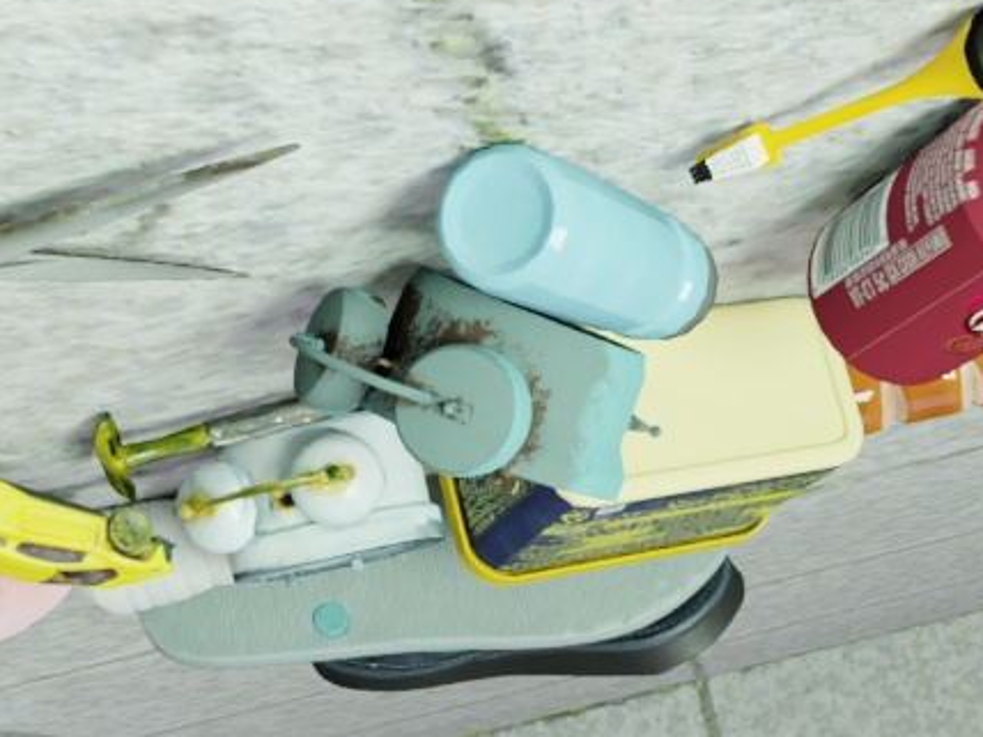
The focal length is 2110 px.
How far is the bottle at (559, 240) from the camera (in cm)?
60.0
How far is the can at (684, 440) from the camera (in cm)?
80.6
